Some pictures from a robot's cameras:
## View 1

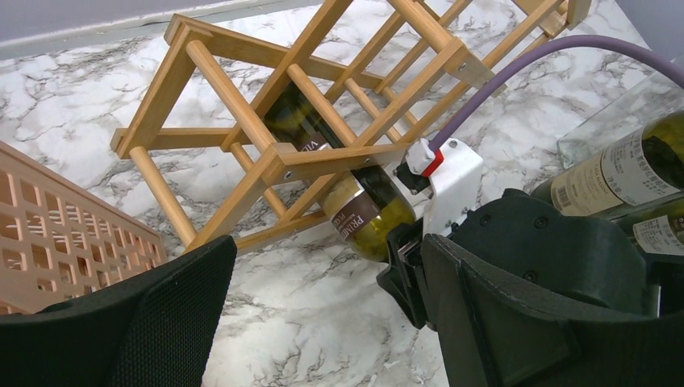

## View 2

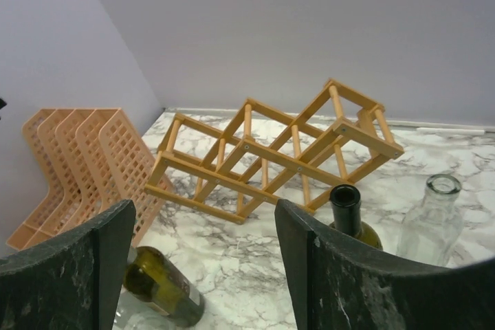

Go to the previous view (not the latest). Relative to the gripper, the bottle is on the right.
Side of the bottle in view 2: left.
